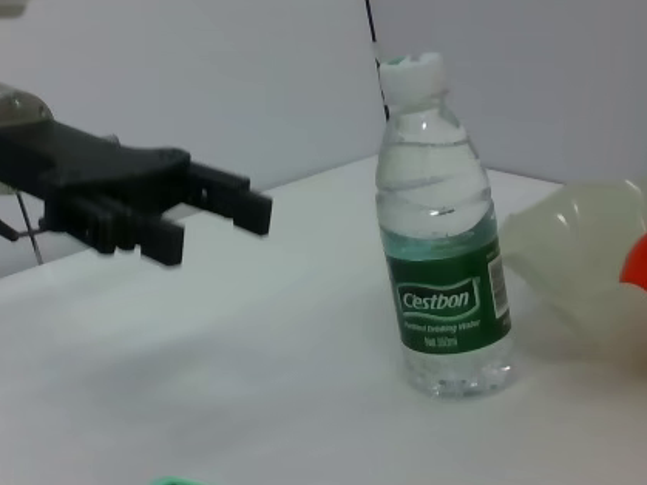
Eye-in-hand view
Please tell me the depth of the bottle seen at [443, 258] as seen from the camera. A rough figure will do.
47 cm
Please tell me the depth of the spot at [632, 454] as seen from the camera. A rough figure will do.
43 cm
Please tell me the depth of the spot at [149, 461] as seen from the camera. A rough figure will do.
50 cm
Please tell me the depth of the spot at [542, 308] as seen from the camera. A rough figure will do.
59 cm
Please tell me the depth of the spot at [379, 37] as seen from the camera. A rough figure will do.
100 cm
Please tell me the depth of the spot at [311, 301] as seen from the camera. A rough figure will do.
67 cm
